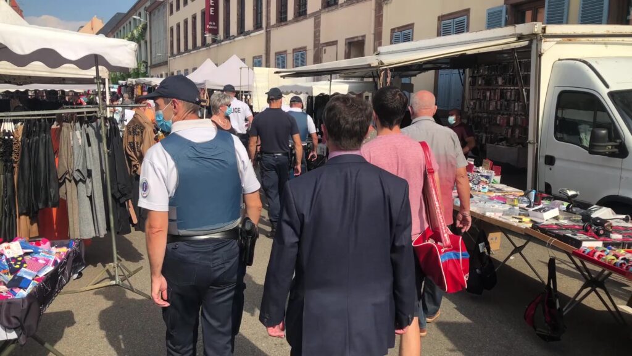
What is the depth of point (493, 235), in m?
5.46
